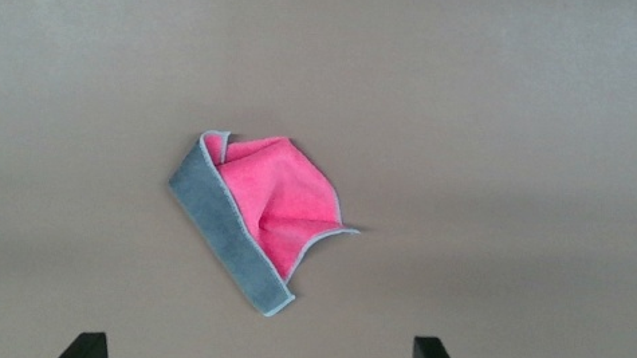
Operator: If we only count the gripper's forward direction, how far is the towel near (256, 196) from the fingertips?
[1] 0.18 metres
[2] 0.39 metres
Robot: 2
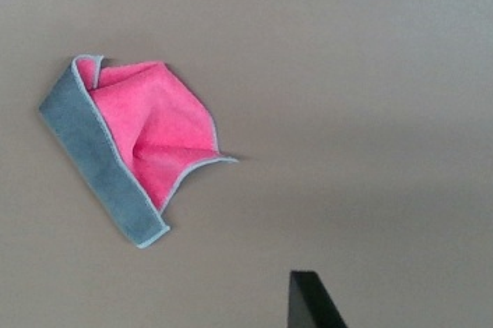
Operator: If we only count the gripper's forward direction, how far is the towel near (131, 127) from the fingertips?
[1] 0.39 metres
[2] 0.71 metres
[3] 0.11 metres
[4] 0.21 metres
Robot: 1
